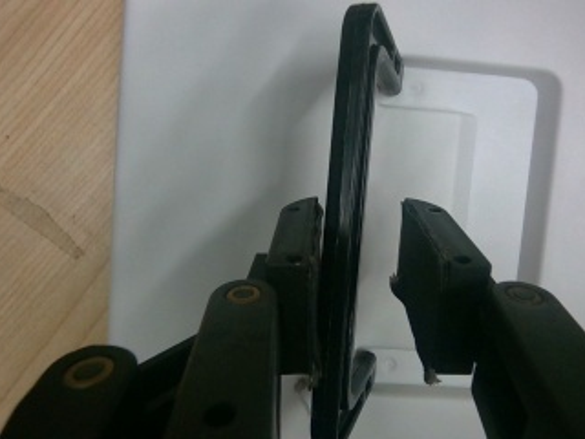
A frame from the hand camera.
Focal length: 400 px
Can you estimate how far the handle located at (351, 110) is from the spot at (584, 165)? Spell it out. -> Eleven centimetres.
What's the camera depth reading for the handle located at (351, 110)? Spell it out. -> Eight centimetres.
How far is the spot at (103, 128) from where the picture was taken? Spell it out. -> Sixteen centimetres.
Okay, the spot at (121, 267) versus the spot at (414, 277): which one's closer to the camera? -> The spot at (414, 277).
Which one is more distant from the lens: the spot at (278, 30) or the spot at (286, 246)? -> The spot at (278, 30).
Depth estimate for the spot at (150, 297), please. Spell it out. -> Sixteen centimetres.
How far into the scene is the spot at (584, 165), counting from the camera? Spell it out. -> Thirteen centimetres.
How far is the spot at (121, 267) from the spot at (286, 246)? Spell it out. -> Ten centimetres.
